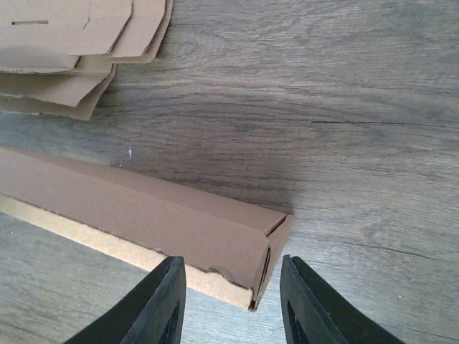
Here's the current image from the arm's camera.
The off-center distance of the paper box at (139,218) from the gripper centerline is 4.5 cm to the left.
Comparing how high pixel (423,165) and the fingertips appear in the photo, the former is higher.
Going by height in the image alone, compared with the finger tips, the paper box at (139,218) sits higher.
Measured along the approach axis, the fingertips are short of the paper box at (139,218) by 4.0 cm.
